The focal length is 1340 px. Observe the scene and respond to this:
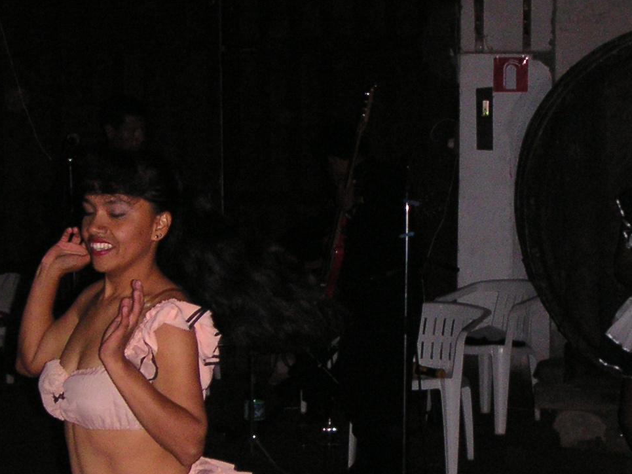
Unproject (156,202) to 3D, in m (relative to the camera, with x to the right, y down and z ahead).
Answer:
(-0.27, -0.06, 2.27)

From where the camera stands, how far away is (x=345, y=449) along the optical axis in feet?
17.5

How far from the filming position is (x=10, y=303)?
6.75 m

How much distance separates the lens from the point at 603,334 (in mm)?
5261

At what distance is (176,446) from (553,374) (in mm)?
3714

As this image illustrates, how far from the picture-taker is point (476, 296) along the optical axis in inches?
239

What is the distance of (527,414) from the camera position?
5993 mm

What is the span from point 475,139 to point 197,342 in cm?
432

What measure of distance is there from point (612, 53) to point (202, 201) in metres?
3.09

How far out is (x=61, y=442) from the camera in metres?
5.25

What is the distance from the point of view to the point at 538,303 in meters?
6.29

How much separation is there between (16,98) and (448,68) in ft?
7.72

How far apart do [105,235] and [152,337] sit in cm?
19

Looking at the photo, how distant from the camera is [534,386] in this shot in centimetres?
570

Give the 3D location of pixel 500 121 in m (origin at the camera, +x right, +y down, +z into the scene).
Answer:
(0.86, -0.54, 6.34)

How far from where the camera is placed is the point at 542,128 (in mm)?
5203

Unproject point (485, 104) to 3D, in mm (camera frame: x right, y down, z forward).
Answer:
(793, -617, 6338)
